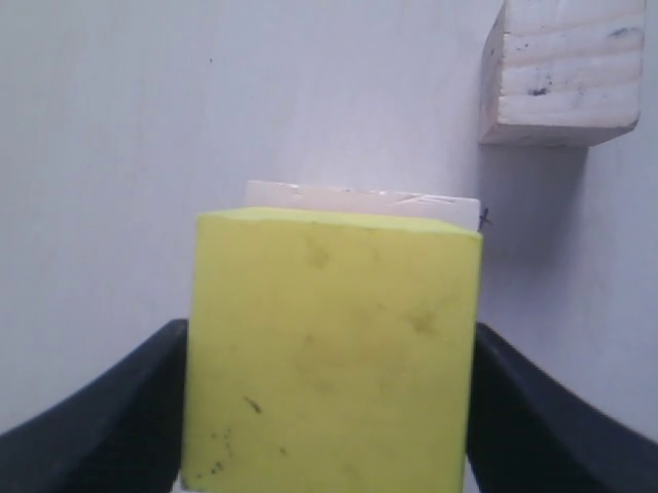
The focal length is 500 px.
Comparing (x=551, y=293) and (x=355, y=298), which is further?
(x=551, y=293)

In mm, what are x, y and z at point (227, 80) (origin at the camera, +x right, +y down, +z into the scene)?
(-51, -74, 262)

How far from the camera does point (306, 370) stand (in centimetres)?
9.2

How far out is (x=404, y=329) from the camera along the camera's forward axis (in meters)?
0.091

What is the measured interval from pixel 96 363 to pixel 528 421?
24.8 centimetres

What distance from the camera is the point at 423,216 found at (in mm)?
169

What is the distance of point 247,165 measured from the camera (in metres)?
0.260

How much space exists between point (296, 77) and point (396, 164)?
6.8 cm

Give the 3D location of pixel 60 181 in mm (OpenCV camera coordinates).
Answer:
(-143, -23, 275)

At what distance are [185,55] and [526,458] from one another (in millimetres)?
247

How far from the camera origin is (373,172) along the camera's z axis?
25.1 cm

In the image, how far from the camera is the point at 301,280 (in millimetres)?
92

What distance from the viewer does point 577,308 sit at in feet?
0.775

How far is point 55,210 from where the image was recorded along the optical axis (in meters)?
0.275

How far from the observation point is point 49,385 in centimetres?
27.4

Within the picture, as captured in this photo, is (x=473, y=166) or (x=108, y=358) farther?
(x=108, y=358)

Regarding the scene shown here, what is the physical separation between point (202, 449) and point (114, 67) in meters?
0.235

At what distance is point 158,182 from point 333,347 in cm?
20.1

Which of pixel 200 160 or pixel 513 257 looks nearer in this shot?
pixel 513 257

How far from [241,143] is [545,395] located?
20.7cm

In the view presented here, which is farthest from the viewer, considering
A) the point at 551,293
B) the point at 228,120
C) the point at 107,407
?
the point at 228,120

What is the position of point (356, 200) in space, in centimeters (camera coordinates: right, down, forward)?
(1.0, -0.8, 17.2)

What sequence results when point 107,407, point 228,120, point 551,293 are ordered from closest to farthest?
1. point 107,407
2. point 551,293
3. point 228,120
